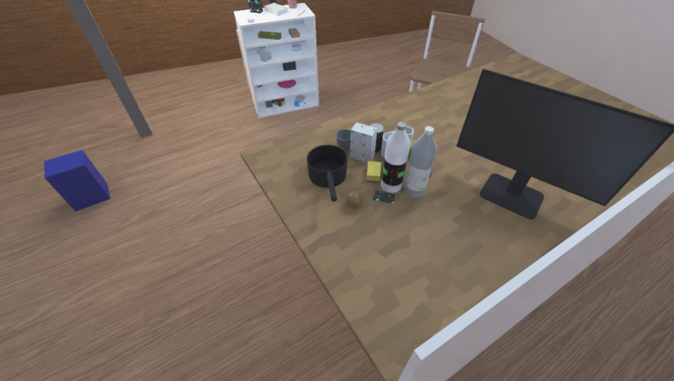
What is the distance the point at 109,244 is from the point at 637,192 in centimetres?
266.1

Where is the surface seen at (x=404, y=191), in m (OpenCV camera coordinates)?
(0.282, 0.005, 1.367)

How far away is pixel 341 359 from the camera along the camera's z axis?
1697mm

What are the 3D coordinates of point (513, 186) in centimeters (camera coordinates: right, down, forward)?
(71.1, -1.4, 133.2)

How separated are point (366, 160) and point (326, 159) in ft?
0.598

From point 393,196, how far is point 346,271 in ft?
1.305

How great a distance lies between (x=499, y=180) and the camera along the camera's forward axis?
140.1 cm

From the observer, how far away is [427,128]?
1.154m

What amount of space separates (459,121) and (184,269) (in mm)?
1829

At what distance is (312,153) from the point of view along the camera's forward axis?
142.2 cm

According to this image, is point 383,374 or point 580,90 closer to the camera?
point 383,374

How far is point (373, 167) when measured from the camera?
1416mm

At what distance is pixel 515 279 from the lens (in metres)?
0.697

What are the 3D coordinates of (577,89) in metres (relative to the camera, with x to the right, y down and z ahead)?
(1.400, -0.590, 1.921)

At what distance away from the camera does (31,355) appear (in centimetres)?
171.1

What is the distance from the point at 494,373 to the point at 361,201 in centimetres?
118.3

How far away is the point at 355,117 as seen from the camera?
172.9 cm

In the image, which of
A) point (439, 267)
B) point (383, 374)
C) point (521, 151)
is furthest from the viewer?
point (521, 151)

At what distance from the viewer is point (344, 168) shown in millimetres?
1359

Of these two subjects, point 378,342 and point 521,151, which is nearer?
point 378,342

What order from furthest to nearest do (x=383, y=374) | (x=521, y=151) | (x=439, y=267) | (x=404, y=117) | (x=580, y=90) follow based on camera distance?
1. (x=580, y=90)
2. (x=404, y=117)
3. (x=521, y=151)
4. (x=439, y=267)
5. (x=383, y=374)

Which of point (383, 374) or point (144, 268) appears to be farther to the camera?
point (144, 268)

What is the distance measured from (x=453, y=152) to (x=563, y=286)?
1.189 m
